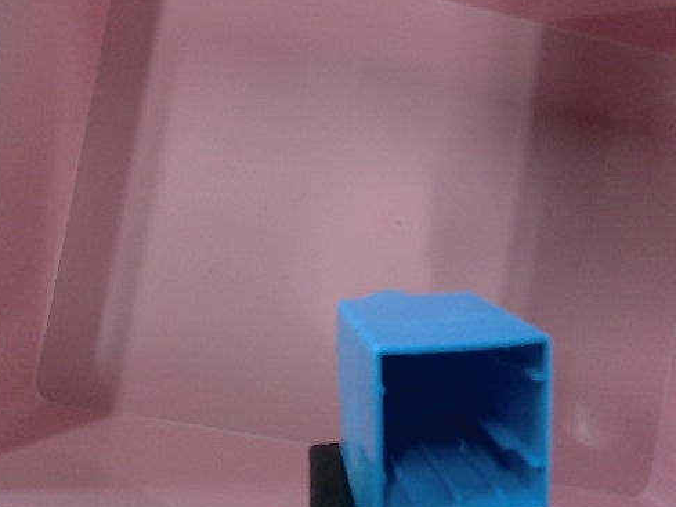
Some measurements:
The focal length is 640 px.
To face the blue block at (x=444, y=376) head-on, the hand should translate 0.8 inches right and 1.0 inches up.
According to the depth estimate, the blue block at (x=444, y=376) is 6.4 inches from the camera.
